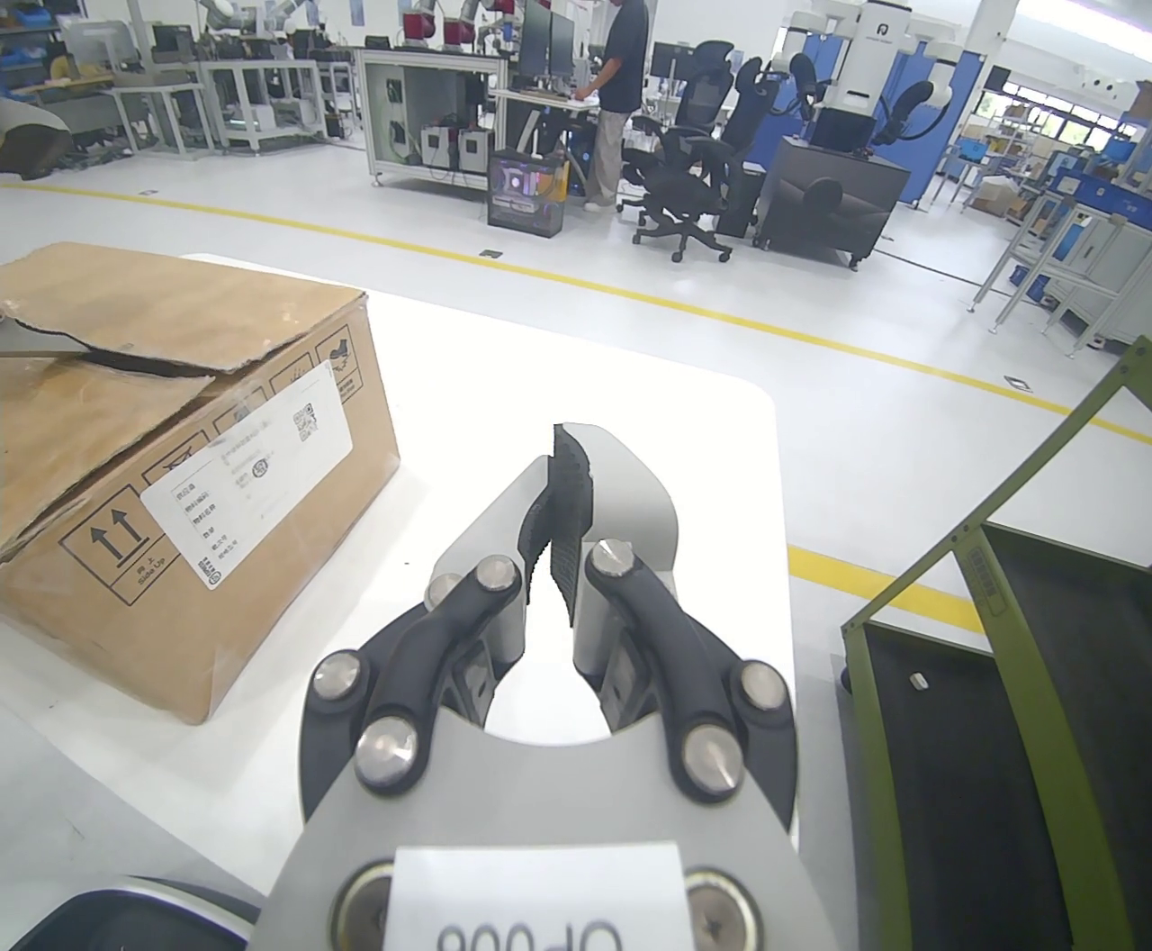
Prompt: So how far away from us is the white label at pixel (226,496) in this picture (cm)?
Response: 22.9

Prompt: Sanity check: how long is the white label at pixel (226,496) really (cm)?
Response: 12.5

